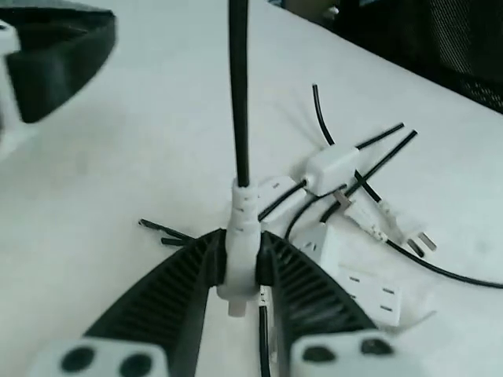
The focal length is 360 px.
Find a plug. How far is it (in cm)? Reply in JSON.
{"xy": [331, 169], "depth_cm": 28.4}
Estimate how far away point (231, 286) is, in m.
0.13
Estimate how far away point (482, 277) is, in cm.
26.0
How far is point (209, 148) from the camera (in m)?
0.32
